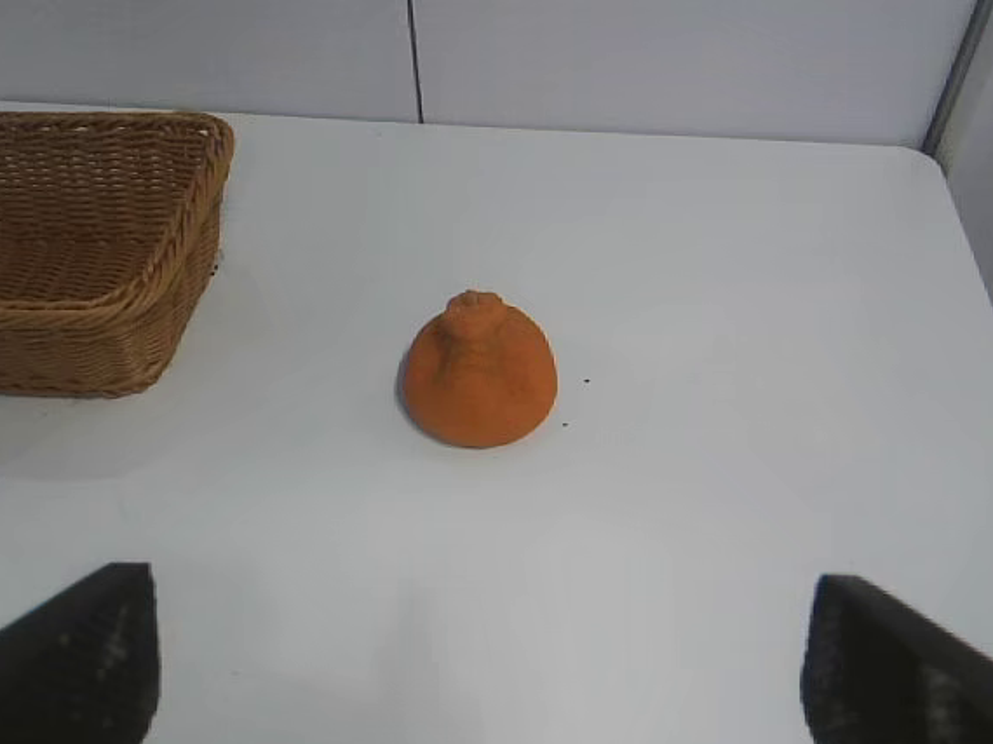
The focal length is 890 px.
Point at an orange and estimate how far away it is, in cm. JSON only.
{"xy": [479, 373], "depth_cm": 44.8}
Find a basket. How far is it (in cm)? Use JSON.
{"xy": [70, 333], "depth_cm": 43.2}
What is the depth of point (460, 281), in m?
0.563
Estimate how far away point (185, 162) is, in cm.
54.9
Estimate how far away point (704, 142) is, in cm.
68.6
